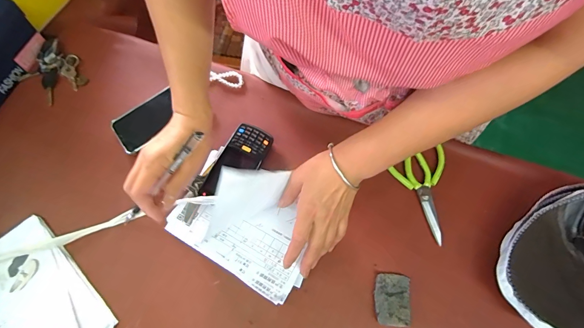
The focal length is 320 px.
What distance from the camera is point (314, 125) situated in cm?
53.2

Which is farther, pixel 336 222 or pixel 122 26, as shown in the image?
pixel 122 26

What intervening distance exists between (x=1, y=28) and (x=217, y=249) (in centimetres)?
53.1

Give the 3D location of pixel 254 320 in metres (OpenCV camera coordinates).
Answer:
(-0.054, 0.224, 0.454)

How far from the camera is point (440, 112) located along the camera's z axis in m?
0.324

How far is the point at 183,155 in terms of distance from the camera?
14.81 inches

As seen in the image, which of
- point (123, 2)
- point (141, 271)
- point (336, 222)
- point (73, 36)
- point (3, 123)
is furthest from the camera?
point (123, 2)

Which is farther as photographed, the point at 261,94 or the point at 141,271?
the point at 261,94

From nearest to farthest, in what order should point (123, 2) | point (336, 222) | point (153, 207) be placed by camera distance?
point (153, 207) < point (336, 222) < point (123, 2)

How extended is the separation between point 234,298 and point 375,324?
20.7cm

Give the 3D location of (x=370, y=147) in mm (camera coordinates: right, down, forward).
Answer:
(91, -20, 370)

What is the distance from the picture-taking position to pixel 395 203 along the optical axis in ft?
1.675

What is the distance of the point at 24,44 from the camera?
0.562m

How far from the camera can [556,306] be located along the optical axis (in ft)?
1.415

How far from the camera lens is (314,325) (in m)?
0.461

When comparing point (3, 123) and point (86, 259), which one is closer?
point (86, 259)

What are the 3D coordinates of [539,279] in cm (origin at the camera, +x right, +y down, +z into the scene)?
(33.1, 15.4, 44.3)

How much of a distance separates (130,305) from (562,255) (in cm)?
61.2

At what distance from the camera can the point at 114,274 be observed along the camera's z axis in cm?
46.4

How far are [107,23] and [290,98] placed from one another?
0.484 metres

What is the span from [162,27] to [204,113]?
114 mm

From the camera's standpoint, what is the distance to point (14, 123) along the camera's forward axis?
53.7 centimetres

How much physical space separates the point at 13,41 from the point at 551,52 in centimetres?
77.7
